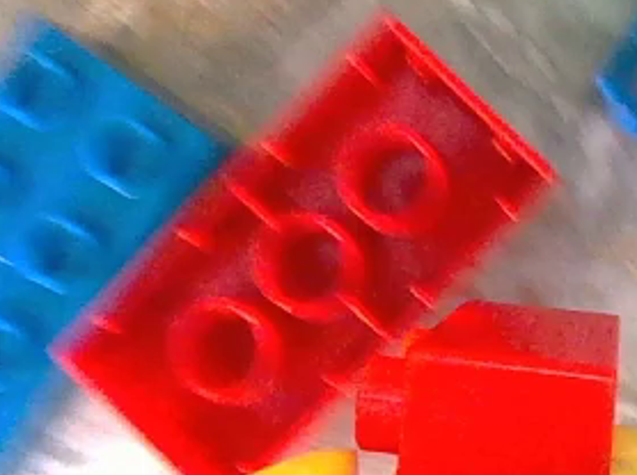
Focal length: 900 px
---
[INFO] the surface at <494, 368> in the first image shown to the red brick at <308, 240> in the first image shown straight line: 5.4 cm
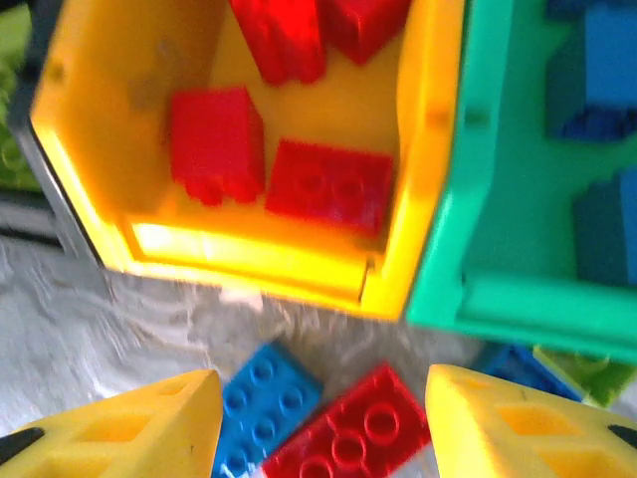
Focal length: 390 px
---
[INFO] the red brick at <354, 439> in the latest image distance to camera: 14.9 cm
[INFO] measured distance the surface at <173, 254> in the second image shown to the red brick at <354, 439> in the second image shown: 9.9 cm
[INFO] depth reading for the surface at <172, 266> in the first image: 12.7 cm
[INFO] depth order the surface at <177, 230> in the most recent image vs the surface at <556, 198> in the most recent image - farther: the surface at <556, 198> in the most recent image
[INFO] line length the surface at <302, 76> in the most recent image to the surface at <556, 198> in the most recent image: 12.7 cm
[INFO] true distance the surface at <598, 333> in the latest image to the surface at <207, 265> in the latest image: 13.7 cm
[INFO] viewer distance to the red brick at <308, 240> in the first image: 12.5 cm
